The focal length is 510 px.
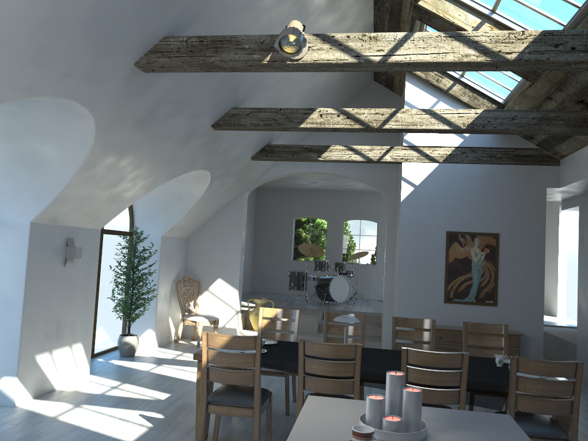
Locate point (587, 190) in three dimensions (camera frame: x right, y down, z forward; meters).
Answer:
(4.22, -0.43, 7.34)

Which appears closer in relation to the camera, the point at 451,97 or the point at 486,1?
the point at 486,1

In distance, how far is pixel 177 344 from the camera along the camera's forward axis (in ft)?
28.4

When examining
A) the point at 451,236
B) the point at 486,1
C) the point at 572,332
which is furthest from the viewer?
the point at 572,332

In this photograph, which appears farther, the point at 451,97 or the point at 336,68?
the point at 451,97

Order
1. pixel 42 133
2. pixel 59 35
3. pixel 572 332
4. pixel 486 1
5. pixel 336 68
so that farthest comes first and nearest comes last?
pixel 572 332
pixel 486 1
pixel 42 133
pixel 336 68
pixel 59 35

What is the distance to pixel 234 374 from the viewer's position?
385 cm

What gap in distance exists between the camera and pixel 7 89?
3453 millimetres

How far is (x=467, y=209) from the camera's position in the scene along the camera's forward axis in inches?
294

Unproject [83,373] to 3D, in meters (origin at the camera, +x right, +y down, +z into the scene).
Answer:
(-2.54, 1.85, 6.17)

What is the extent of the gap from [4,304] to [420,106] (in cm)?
601

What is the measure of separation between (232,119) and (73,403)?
3.52m

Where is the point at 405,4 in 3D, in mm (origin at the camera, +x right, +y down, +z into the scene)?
(1282, -2488, 5892)

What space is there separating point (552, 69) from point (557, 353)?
638cm

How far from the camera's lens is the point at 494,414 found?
8.44 feet

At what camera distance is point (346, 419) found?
2.37m

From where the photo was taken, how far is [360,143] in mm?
9057

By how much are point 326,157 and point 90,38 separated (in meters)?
4.69

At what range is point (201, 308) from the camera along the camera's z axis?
9.28 m

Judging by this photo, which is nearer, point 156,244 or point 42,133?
point 42,133

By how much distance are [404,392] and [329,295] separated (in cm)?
947

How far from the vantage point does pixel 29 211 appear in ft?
16.8

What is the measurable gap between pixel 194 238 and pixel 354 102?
12.5ft
